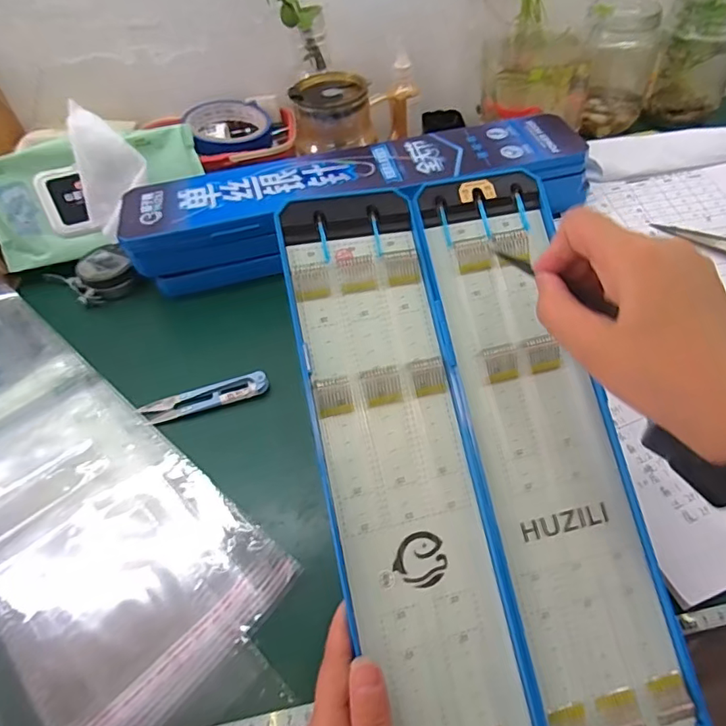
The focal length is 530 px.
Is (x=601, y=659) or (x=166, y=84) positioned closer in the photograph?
(x=601, y=659)

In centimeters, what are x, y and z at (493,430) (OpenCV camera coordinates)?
(8.0, 4.1, 31.5)

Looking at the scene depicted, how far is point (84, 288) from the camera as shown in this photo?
0.522m

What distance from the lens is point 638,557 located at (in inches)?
11.69

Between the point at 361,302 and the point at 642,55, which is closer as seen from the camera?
the point at 361,302

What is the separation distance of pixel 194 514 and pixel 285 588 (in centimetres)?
8.6

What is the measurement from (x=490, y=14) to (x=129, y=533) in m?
0.613

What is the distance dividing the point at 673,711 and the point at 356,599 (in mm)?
182

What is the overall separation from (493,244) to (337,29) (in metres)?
0.383

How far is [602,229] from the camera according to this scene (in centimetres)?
22.4

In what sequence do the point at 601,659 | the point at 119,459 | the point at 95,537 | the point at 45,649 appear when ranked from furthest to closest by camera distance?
the point at 119,459 → the point at 95,537 → the point at 45,649 → the point at 601,659

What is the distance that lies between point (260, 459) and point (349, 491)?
0.391 feet

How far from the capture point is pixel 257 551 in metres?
0.343

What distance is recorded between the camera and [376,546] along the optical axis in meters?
0.293

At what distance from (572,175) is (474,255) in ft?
0.818

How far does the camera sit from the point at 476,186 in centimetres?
34.1

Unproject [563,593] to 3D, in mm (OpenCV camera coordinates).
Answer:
(115, 131, 295)

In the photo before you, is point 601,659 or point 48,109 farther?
point 48,109

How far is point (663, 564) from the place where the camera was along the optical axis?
30.9cm

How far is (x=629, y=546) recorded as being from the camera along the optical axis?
11.76 inches

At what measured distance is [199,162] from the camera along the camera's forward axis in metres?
0.568

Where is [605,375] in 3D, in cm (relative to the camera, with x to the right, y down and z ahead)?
(10.9, 0.5, 22.7)

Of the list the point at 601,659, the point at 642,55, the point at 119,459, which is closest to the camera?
the point at 601,659
